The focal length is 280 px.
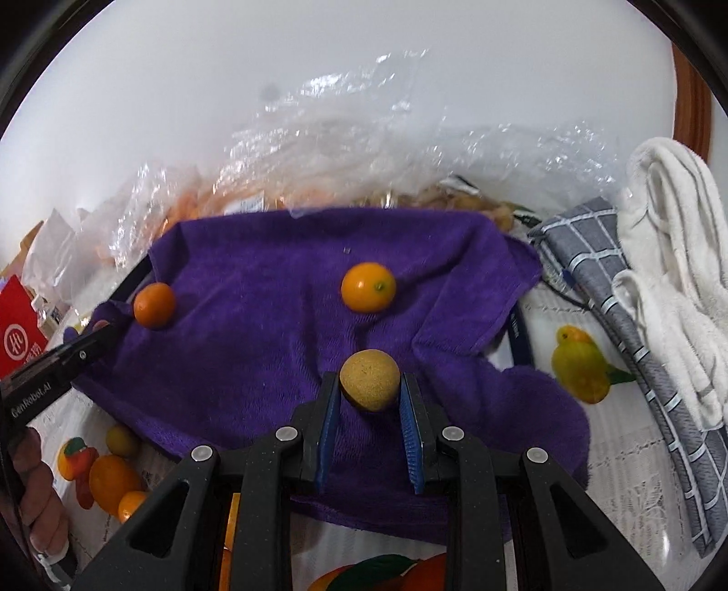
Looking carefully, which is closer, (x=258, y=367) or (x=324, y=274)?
(x=258, y=367)

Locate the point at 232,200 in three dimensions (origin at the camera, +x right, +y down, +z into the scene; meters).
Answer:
(-0.144, -0.115, 0.255)

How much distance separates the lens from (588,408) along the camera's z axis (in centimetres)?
12.2

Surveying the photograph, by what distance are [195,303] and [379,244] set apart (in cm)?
16.3

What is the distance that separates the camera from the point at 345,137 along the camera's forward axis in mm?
245

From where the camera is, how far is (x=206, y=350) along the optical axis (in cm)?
16.9

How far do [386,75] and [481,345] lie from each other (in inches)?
9.22

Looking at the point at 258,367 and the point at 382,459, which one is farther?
the point at 258,367

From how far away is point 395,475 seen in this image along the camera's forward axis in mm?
109

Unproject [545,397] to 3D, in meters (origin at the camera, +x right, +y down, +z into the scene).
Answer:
(0.075, 0.037, 0.098)

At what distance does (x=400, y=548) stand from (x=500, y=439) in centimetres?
6.7

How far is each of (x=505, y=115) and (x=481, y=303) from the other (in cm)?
25.1

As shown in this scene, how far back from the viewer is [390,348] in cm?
15.8

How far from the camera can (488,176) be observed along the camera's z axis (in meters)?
0.185

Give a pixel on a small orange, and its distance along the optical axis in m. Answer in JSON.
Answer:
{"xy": [368, 287], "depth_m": 0.163}

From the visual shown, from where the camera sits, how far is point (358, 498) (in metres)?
0.081

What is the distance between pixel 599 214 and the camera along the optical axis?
186 millimetres

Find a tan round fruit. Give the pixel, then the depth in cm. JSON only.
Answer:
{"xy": [370, 380], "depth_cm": 11.0}

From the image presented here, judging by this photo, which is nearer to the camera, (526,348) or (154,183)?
(526,348)
